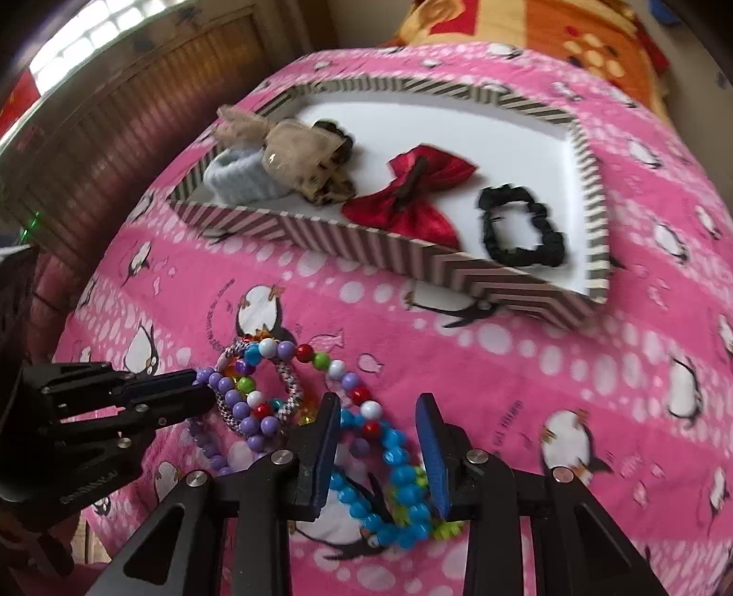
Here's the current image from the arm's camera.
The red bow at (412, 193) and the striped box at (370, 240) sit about 5.6 centimetres from each other.
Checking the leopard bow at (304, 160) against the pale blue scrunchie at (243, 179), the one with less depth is the leopard bow.
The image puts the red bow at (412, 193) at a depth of 17.6 centimetres.
